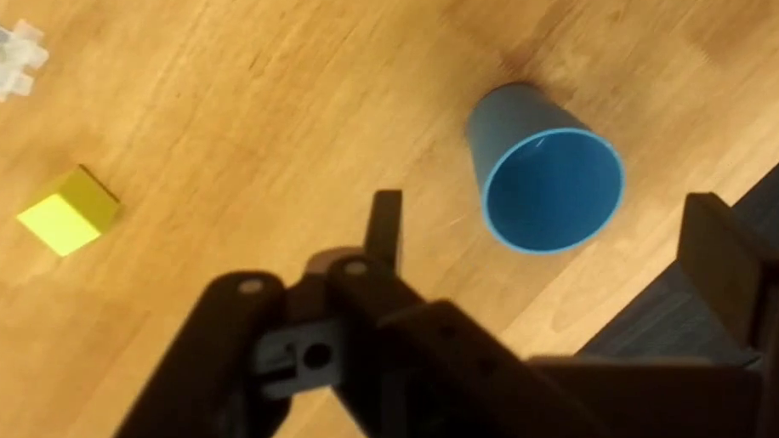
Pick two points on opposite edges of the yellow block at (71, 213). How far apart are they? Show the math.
Real span ≈ 3.6 cm
Edge pixels: (51, 191), (96, 240)
Span in pixels = sqrt((96 - 51)^2 + (240 - 191)^2) = 67 px
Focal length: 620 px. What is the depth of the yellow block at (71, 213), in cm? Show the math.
Distance from the camera = focal length * real span / span in pixels = 620 * 3.6 / 67 = 33.3 cm
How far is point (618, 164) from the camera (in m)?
0.317
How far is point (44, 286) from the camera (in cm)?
40.1
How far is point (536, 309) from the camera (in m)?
0.481
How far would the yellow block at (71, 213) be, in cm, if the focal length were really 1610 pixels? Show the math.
Distance from the camera = focal length * real span / span in pixels = 1610 * 3.6 / 67 = 86.5 cm
